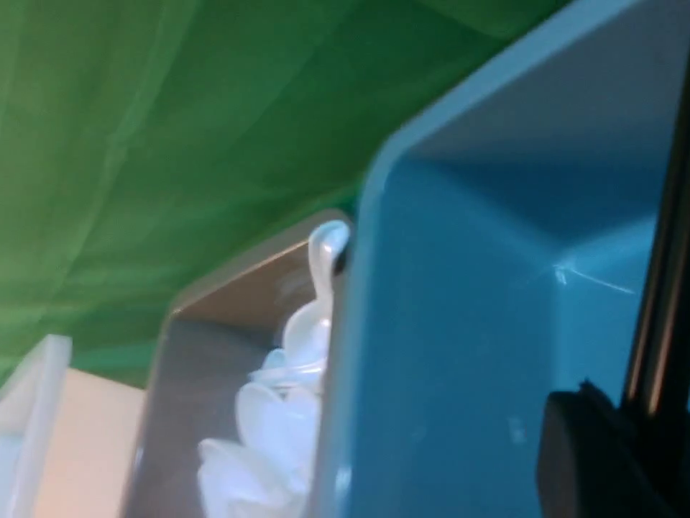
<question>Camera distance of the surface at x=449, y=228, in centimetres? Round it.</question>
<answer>25 cm.</answer>
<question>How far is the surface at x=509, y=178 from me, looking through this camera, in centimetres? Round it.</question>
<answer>24 cm.</answer>
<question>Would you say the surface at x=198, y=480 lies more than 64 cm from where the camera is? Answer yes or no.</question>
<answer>No.</answer>
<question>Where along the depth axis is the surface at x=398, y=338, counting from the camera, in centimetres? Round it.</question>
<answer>22 cm.</answer>
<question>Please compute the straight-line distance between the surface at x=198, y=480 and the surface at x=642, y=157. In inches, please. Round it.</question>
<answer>11 in.</answer>
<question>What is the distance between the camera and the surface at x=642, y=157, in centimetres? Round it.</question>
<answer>22 cm.</answer>
